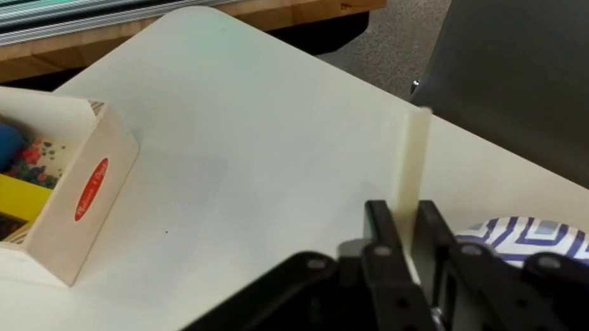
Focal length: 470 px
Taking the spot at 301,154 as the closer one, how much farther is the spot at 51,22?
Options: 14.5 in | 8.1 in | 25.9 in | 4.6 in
4.6 in

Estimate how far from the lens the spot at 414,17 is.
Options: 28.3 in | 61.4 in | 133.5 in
61.4 in

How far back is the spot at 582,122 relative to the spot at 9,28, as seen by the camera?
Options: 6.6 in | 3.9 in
6.6 in

